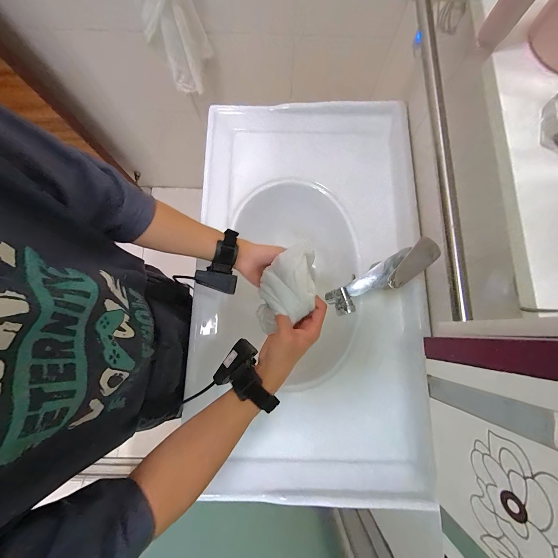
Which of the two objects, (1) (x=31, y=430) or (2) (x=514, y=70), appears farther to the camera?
(2) (x=514, y=70)

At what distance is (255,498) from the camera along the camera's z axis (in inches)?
17.51

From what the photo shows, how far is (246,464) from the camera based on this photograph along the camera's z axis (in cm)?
47.1

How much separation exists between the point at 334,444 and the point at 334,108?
734 millimetres

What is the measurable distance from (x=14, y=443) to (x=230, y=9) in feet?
3.045

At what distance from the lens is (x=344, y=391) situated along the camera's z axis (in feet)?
1.730

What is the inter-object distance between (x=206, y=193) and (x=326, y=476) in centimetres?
64.0

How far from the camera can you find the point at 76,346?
239 mm

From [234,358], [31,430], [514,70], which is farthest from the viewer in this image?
[234,358]

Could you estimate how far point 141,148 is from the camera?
1.042 metres

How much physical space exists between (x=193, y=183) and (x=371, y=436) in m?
1.132

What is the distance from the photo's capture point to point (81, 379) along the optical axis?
233 millimetres

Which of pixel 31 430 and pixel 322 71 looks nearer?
pixel 31 430

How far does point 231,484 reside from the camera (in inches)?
17.84

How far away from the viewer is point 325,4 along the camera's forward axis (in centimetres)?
60.8

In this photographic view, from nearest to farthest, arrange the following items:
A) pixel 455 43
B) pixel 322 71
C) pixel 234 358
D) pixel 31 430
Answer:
pixel 31 430
pixel 234 358
pixel 455 43
pixel 322 71

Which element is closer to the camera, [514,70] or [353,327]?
[514,70]

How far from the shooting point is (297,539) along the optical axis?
760mm

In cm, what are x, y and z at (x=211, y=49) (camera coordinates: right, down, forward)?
(-18.3, -62.2, 69.7)

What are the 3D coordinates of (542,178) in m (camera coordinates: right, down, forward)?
(0.198, -0.076, 0.193)

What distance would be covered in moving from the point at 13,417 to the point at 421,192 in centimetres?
68.9

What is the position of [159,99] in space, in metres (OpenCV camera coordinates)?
(-0.422, -0.634, 0.911)

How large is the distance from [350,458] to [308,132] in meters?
0.701
